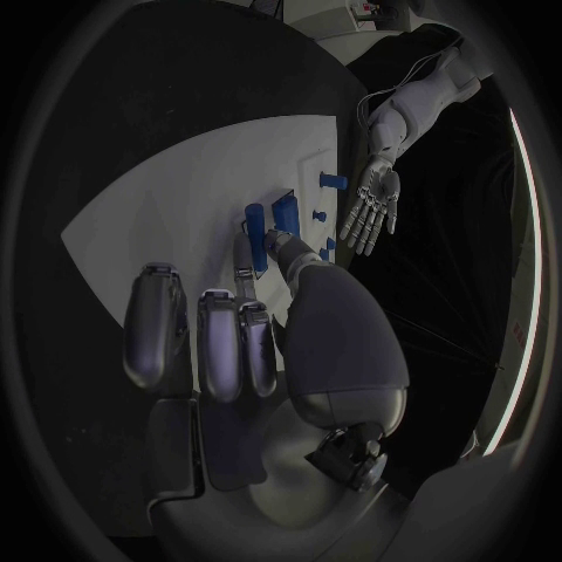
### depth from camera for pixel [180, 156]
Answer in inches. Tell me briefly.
The estimated depth of pixel [180, 156] from the camera is 3.5 inches.

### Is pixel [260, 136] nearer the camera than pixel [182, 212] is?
Nope.

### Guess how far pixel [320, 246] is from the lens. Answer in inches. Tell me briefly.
Pixel [320, 246] lies at roughly 12.2 inches from the camera.

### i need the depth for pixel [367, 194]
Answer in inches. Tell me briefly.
The range from the camera to pixel [367, 194] is 12.6 inches.

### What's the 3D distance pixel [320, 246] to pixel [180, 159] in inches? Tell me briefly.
From pixel [320, 246] to pixel [180, 159] it is 10.7 inches.

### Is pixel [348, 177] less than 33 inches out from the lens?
Yep.

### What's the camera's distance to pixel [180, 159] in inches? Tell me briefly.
The distance from the camera to pixel [180, 159] is 3.5 inches.

